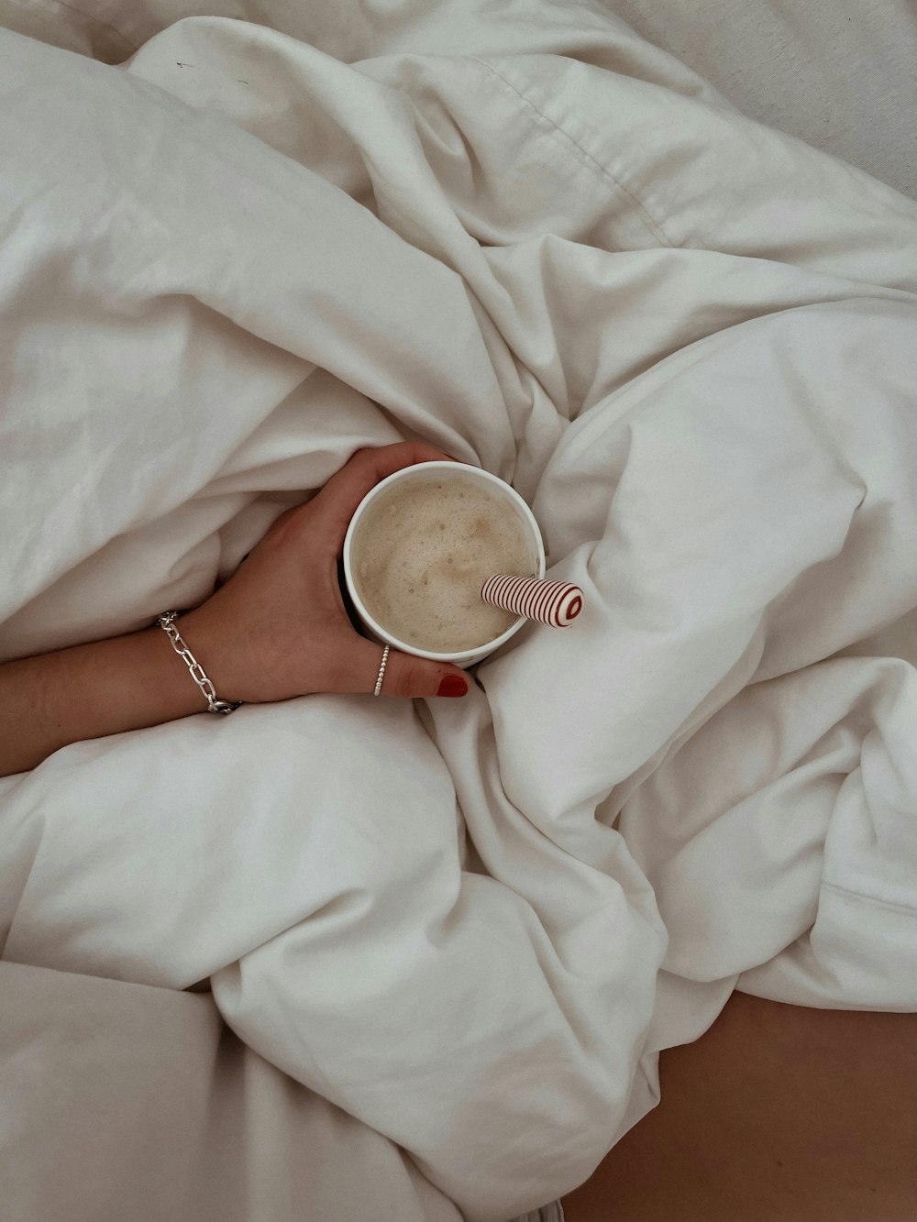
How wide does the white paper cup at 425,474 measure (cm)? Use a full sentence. A grasp on the white paper cup at 425,474 requires a jaw opening of about 8.8 cm.
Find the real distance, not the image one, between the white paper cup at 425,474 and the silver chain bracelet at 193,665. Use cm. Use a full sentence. The silver chain bracelet at 193,665 lies at a distance from the white paper cup at 425,474 of about 13.6 cm.
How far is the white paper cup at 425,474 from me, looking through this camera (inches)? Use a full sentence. The estimated depth of the white paper cup at 425,474 from the camera is 21.1 in.
